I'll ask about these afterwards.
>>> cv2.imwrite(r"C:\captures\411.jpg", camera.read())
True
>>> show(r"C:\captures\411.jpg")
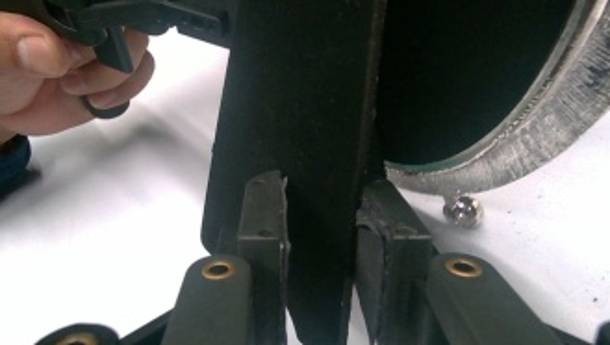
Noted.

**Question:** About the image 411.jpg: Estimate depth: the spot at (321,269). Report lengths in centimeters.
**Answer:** 9.0 centimetres

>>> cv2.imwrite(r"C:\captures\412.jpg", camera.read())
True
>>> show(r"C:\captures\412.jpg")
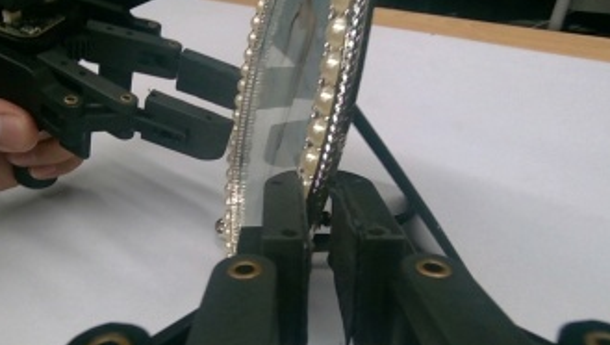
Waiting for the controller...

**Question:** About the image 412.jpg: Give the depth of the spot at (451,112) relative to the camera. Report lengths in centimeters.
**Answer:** 30.5 centimetres

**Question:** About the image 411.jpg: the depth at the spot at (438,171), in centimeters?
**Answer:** 11.7 centimetres

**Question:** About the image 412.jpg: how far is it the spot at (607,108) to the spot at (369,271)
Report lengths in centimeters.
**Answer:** 30.7 centimetres

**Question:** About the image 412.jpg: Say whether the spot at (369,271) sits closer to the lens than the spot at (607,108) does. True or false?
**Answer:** true

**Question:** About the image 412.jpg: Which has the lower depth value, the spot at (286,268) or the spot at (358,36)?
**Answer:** the spot at (286,268)

